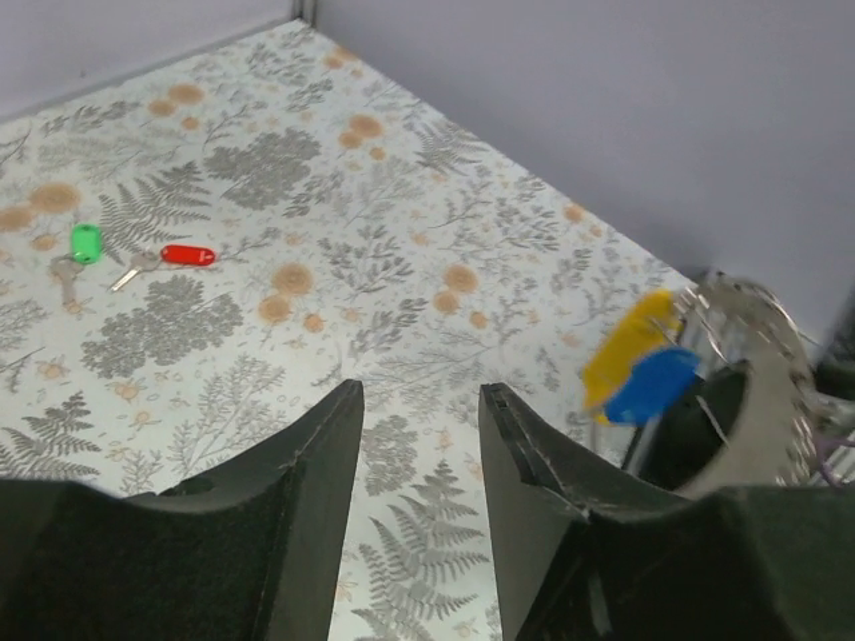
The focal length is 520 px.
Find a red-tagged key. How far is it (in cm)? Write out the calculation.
Location: (182, 254)
Edge pixels: (161, 252), (215, 258)
Apparent size = √((215 − 161)² + (258 − 252)²) = 54 px
Physical size ≈ 4.9 cm
Distance = focal length × physical size ÷ apparent size = 520 × 4.9 ÷ 54 = 47.2 cm
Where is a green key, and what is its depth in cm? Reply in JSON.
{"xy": [84, 234], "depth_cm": 47.7}
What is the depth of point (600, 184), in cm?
74.2
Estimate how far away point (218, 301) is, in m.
0.483
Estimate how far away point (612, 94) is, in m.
0.659
